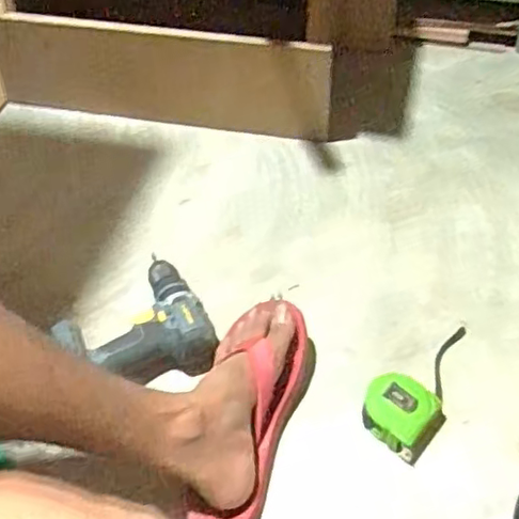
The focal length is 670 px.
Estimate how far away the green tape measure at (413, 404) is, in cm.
77.1
